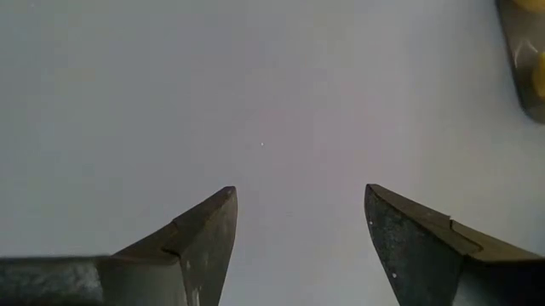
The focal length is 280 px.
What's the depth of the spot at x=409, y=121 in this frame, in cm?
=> About 24.1 cm.
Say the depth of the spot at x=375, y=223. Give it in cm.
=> About 9.5 cm.
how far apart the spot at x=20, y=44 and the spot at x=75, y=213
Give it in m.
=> About 0.146 m.
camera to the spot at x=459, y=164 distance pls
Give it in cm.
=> About 23.7 cm.
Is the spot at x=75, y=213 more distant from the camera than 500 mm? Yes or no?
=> No.
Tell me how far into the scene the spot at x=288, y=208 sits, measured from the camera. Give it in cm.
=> About 21.6 cm.
